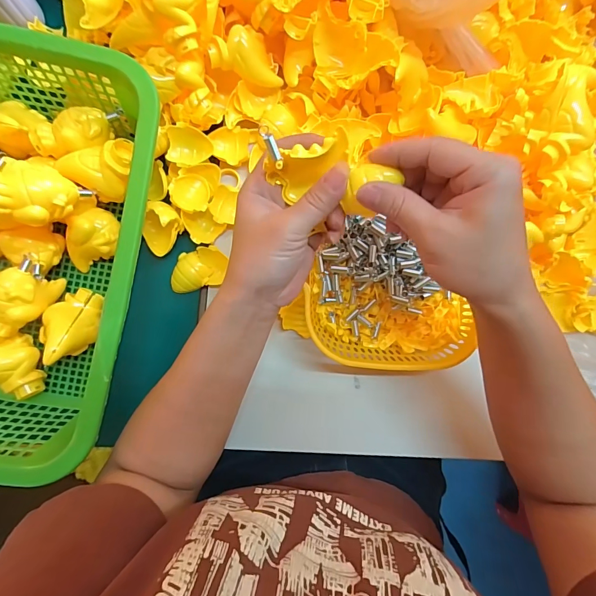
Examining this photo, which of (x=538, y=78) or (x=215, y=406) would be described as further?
(x=538, y=78)

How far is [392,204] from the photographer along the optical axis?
21.9 cm

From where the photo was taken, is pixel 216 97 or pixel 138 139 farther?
pixel 216 97

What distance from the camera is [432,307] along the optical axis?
1.134ft

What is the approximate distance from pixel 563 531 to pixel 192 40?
501 millimetres

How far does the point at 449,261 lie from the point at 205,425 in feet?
0.749

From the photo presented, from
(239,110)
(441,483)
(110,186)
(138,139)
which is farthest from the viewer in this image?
(441,483)

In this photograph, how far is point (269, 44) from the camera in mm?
360

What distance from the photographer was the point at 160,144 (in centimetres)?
34.6

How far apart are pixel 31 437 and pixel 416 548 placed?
1.080 ft

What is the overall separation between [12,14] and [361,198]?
0.382 m

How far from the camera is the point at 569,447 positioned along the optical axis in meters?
0.248

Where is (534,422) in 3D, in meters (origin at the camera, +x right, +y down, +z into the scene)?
(0.168, 0.089, 0.253)

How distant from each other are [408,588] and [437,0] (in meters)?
0.436

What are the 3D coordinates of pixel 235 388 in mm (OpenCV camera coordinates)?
(-53, 78, 306)

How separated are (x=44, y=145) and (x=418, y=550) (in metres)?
0.459

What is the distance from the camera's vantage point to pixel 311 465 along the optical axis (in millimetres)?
390

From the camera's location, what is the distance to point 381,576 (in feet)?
0.783

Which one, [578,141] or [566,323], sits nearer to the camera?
[578,141]

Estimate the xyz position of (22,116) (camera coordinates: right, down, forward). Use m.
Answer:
(-0.256, -0.169, 0.331)

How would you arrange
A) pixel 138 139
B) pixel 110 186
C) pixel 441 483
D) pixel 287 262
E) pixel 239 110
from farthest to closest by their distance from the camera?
pixel 441 483
pixel 239 110
pixel 110 186
pixel 138 139
pixel 287 262

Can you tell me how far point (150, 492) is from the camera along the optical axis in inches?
11.38

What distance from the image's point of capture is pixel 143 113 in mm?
290
